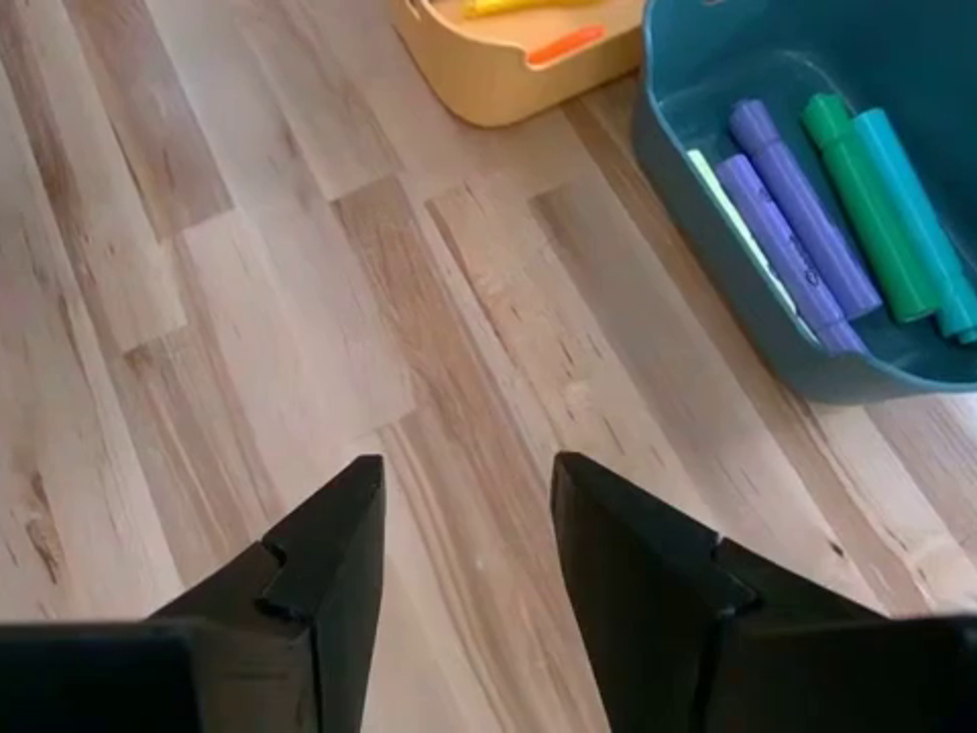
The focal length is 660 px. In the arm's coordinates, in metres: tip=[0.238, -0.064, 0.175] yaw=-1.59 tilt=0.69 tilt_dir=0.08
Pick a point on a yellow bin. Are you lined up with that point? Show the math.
Yellow bin: pixel (471, 51)
Going straight down, the gripper lands at: (469, 548)
Error right in the picture ≈ 0.005 m
Error up in the picture ≈ 0.201 m
Picture right, in the arm's axes = (cos(yaw), sin(yaw)) = (cos(-1.59), sin(-1.59)) = (-0.019, -1.000)
Picture up, in the arm's axes = (-sin(yaw), cos(yaw)) = (1.000, -0.019)
Move = error right × picture right + error up × picture up = 0.005 × (-0.019, -1.000) + 0.201 × (1.000, -0.019) = (0.201, -0.009) m
Goal = tip + move = (0.238, -0.064) + (0.201, -0.009) = (0.439, -0.073) m
Length of the move = √(0.201² + (-0.009)²) = 0.201 m
Lined up (within 0.02 m)? 0.201 ≥ 0.02, so no
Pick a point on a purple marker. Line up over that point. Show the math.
Purple marker: pixel (756, 133)
Going straight down, the gripper lands at: (469, 548)
Error right in the picture ≈ 0.145 m
Error up in the picture ≈ 0.197 m
Picture right, in the arm's axes = (cos(yaw), sin(yaw)) = (cos(-1.59), sin(-1.59)) = (-0.019, -1.000)
Picture up, in the arm's axes = (-sin(yaw), cos(yaw)) = (1.000, -0.019)
Move = error right × picture right + error up × picture up = 0.145 × (-0.019, -1.000) + 0.197 × (1.000, -0.019) = (0.194, -0.149) m
Goal = tip + move = (0.238, -0.064) + (0.194, -0.149) = (0.432, -0.213) m
Length of the move = √(0.194² + (-0.149)²) = 0.245 m
Lined up before moving (within 0.02 m)? 0.245 ≥ 0.02, so no
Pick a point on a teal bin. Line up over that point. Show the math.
Teal bin: pixel (941, 60)
Going straight down, the gripper lands at: (469, 548)
Error right in the picture ≈ 0.220 m
Error up in the picture ≈ 0.213 m
Picture right, in the arm's axes = (cos(yaw), sin(yaw)) = (cos(-1.59), sin(-1.59)) = (-0.019, -1.000)
Picture up, in the arm's axes = (-sin(yaw), cos(yaw)) = (1.000, -0.019)
Move = error right × picture right + error up × picture up = 0.220 × (-0.019, -1.000) + 0.213 × (1.000, -0.019) = (0.209, -0.224) m
Goal = tip + move = (0.238, -0.064) + (0.209, -0.224) = (0.447, -0.288) m
Length of the move = √(0.209² + (-0.224)²) = 0.306 m
Lined up before moving (within 0.02 m)? 0.306 ≥ 0.02, so no
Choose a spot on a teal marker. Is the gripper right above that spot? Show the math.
Teal marker: pixel (963, 316)
Going straight down, the gripper lands at: (469, 548)
Error right in the picture ≈ 0.222 m
Error up in the picture ≈ 0.099 m
Picture right, in the arm's axes = (cos(yaw), sin(yaw)) = (cos(-1.59), sin(-1.59)) = (-0.019, -1.000)
Picture up, in the arm's axes = (-sin(yaw), cos(yaw)) = (1.000, -0.019)
Move = error right × picture right + error up × picture up = 0.222 × (-0.019, -1.000) + 0.099 × (1.000, -0.019) = (0.095, -0.224) m
Goal = tip + move = (0.238, -0.064) + (0.095, -0.224) = (0.333, -0.288) m
Length of the move = √(0.095² + (-0.224)²) = 0.243 m
Lined up (within 0.02 m)? 0.243 ≥ 0.02, so no
